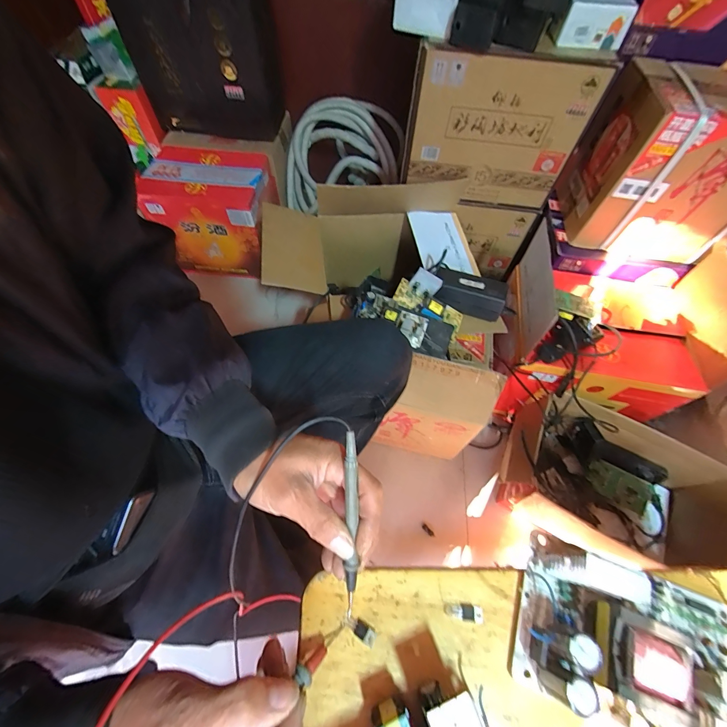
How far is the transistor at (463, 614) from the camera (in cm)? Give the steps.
Edge pixels: (444, 608), (483, 616)
Actual size: about 3.2 cm
Size in pixels = sqrt((483 - 444)^2 + (616 - 608)^2) = 40 px
Focal length: about 340 px
Distance from the camera = focal length * actual size / size in pixels = 340 * 3.2 / 40 = 27.2 cm
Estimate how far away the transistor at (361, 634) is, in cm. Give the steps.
Edge pixels: (344, 619), (371, 646)
Actual size: about 3.0 cm
Size in pixels = sqrt((371 - 344)^2 + (646 - 619)^2) = 38 px
Distance from the camera = focal length * actual size / size in pixels = 340 * 3.0 / 38 = 26.8 cm
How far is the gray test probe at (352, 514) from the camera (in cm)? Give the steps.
Edge pixels: (352, 430), (351, 618)
Actual size: about 14.7 cm
Size in pixels = sqrt((352 - 351)^2 + (618 - 430)^2) = 188 px
Distance from the camera = focal length * actual size / size in pixels = 340 * 14.7 / 188 = 26.6 cm
